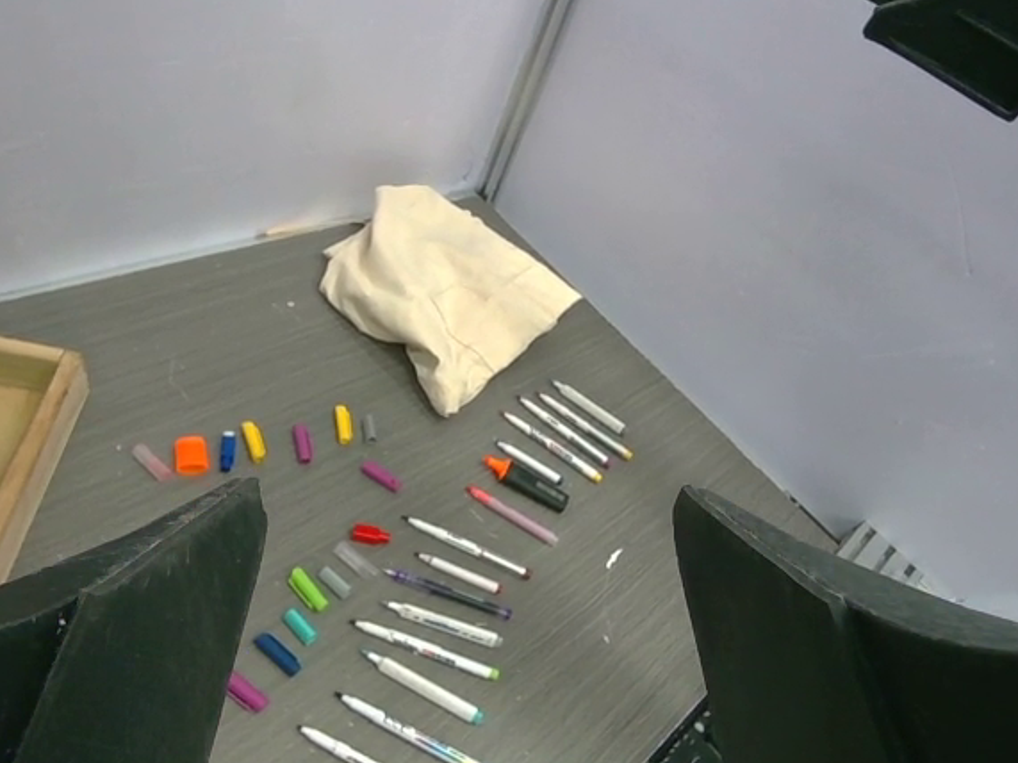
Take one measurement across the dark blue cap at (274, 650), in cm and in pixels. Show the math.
Real span: about 4.3 cm
Endpoints: (259, 635), (297, 673)
Span in pixels = sqrt((297 - 259)^2 + (673 - 635)^2) = 54 px
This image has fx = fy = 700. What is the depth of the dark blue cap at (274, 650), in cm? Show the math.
Depth = focal length * real span / span in pixels = 700 * 4.3 / 54 = 55.7 cm
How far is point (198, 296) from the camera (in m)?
0.768
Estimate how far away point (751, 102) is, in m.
0.788
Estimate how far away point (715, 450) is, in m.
0.880
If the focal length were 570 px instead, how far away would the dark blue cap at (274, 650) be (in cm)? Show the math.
Depth = focal length * real span / span in pixels = 570 * 4.3 / 54 = 45.4 cm
